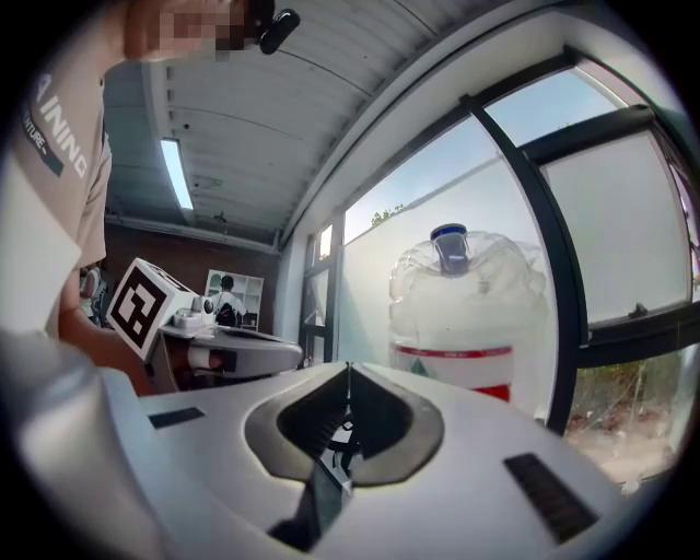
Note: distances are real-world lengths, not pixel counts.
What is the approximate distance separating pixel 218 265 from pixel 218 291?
1.896ft

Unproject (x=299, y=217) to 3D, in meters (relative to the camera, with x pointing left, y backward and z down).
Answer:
(0.816, -2.372, -1.015)

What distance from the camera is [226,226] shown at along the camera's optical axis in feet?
8.936

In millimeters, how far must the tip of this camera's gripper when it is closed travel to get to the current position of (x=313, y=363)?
2369

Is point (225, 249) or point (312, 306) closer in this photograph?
point (312, 306)

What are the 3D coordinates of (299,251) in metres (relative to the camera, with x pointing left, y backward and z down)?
(0.860, -2.575, -0.519)

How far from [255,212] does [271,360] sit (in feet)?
10.284

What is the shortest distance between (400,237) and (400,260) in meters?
0.964

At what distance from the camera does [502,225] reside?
23.33 inches

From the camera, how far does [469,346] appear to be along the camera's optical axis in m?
0.148

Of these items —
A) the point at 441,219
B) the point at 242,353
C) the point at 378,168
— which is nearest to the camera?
the point at 242,353

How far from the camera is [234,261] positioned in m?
2.840

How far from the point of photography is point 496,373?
12.7 centimetres

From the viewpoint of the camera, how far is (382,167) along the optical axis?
4.530ft

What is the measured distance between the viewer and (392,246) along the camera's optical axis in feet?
3.966

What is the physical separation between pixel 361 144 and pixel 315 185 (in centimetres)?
77.6

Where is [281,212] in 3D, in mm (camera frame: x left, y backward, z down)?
(1199, -2554, -1196)

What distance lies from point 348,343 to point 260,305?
7.229ft

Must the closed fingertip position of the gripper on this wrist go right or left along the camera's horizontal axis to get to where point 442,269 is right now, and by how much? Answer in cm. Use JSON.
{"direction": "right", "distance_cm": 12.2}

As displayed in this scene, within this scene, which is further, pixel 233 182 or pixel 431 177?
pixel 233 182

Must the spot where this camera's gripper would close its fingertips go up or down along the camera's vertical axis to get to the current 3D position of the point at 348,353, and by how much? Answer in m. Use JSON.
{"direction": "down", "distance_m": 0.606}

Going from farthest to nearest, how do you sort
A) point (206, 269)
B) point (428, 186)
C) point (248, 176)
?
point (206, 269), point (248, 176), point (428, 186)

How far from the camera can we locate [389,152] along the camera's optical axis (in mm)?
1220

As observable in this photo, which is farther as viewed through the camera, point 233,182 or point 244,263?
point 244,263

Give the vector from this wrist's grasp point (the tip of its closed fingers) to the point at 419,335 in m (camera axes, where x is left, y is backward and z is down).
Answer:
(-0.091, -0.087, 0.012)

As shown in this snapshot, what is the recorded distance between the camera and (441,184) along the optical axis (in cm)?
89.7

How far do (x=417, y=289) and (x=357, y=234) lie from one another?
4.996 ft
